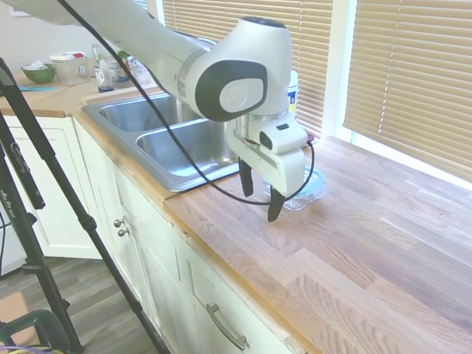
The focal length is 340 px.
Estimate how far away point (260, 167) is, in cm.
59.5
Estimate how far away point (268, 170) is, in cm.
57.5
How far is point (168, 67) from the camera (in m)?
0.487
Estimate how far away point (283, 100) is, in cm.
52.9
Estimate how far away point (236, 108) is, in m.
0.460
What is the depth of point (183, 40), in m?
0.496
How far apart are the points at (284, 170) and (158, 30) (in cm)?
26.8
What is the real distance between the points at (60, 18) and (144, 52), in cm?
16.5
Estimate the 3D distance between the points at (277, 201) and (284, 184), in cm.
8.3
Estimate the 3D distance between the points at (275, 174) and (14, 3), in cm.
38.1
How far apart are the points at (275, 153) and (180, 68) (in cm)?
18.0
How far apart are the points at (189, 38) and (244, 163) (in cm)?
24.7
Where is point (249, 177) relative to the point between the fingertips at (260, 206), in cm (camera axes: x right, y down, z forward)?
-2.2, -5.9, -0.2
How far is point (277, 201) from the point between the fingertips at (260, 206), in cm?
7.6
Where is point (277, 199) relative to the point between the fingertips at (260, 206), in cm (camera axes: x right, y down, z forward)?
3.1, -1.9, -7.4
